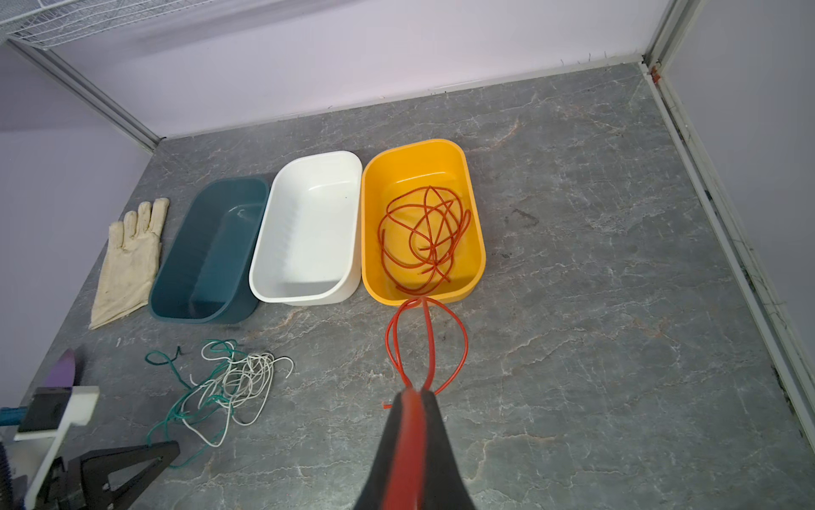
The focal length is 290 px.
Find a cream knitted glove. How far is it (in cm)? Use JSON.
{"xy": [134, 238], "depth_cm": 60.0}
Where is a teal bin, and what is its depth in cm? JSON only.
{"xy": [202, 291], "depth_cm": 50.6}
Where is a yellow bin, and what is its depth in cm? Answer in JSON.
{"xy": [425, 163], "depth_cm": 48.4}
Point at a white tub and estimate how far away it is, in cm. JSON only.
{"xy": [304, 270], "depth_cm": 48.0}
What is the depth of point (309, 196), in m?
0.542
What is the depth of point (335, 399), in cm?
38.6
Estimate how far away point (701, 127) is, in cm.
45.4
